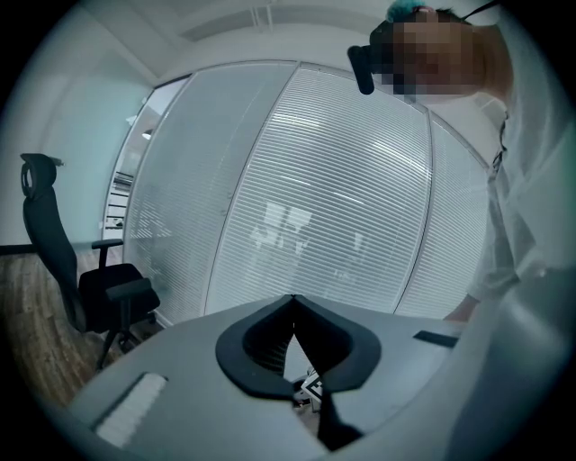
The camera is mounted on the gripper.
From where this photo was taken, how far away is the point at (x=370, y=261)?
Roughly 649 mm.
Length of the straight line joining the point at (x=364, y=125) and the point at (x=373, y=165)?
I get 281 mm.
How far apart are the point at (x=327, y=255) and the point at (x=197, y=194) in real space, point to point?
My estimate is 834 mm.
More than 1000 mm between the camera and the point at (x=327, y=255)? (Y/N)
N
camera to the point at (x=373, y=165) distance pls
The depth is 649 mm.
